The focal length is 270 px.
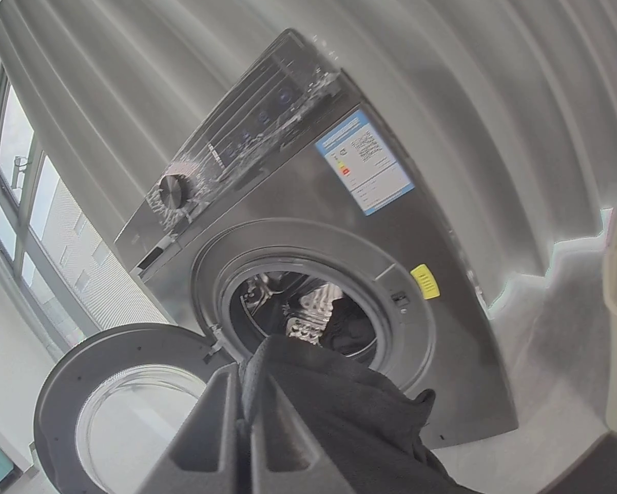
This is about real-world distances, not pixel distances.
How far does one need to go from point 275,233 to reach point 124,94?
876 millimetres

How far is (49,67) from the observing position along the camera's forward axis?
2.306 ft

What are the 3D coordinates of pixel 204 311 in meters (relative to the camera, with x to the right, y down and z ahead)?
(-0.217, 0.141, 0.531)

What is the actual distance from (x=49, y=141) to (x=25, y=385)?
3.31 m

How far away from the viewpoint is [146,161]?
2.737 ft

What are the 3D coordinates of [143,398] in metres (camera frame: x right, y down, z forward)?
(-0.291, 0.295, 0.398)

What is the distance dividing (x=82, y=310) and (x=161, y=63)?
2.42 metres

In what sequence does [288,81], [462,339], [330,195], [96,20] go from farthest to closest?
[96,20] → [462,339] → [330,195] → [288,81]

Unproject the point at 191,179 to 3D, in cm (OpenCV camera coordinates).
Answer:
(-17.4, -10.3, 36.9)

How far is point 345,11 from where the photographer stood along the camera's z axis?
0.57 m

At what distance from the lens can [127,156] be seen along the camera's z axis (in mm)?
830

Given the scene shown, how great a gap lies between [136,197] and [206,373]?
795 millimetres

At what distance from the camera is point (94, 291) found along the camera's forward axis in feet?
5.97

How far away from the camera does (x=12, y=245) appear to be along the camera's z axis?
1.95 meters

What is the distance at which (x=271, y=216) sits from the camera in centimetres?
37.0

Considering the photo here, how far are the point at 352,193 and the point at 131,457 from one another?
0.58 meters

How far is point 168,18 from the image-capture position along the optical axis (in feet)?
2.13

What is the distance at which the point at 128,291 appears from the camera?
5.604 ft

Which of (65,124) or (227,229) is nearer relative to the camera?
(227,229)

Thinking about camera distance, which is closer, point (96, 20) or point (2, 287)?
point (96, 20)

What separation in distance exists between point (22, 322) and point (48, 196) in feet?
7.38

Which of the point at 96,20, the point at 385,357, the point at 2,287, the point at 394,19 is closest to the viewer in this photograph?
the point at 385,357

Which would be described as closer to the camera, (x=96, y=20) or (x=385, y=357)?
(x=385, y=357)
